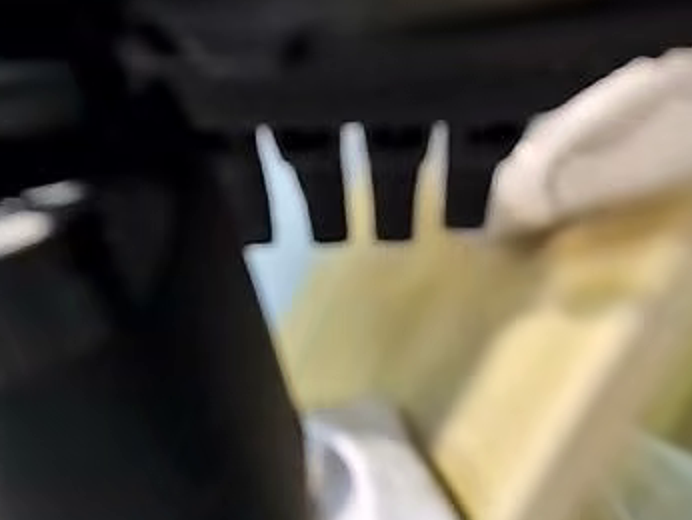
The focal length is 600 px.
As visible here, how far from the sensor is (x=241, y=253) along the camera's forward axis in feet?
0.22

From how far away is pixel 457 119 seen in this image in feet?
0.24

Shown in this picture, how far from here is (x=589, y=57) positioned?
0.195ft

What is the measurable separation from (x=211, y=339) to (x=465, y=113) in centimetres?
4.0

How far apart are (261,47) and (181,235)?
1.9cm

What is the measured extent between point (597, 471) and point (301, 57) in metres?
0.14

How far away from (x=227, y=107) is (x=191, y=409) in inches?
1.27

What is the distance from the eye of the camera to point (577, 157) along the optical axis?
0.17 m

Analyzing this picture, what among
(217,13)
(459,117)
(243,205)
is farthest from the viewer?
(243,205)

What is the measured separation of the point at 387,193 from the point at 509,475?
86 mm

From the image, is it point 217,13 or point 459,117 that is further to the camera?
point 459,117

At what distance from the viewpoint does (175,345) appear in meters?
0.06

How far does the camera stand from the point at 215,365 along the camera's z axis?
0.07m

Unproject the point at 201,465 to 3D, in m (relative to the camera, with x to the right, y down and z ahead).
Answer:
(-0.015, 0.022, 0.066)

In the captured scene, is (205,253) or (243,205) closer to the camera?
(205,253)

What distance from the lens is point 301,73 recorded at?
6.1cm

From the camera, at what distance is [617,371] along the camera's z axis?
0.15 meters

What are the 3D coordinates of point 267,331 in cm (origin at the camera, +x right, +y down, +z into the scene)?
(-0.9, 0.8, 7.4)

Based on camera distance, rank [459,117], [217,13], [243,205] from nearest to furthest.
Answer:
1. [217,13]
2. [459,117]
3. [243,205]

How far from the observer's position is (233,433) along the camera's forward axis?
0.07 metres

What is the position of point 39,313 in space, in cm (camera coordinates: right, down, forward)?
(-2.5, 0.4, 5.1)

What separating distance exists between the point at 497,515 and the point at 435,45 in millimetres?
141
